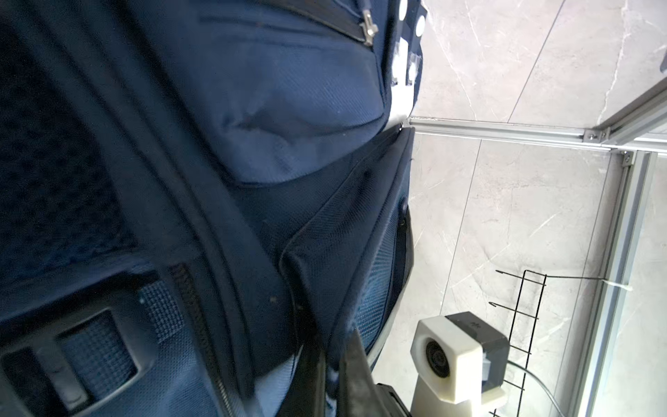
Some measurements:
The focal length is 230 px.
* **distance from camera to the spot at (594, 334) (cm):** 49.3
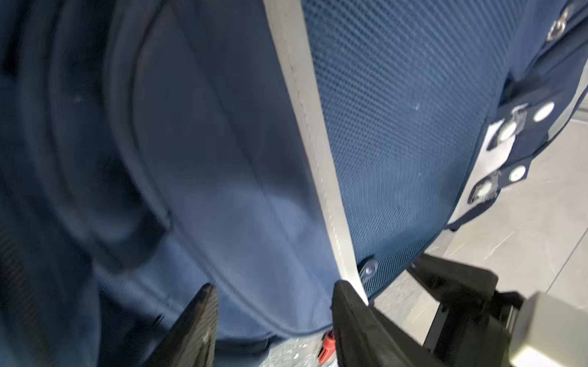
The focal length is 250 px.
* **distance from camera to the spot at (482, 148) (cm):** 17.7
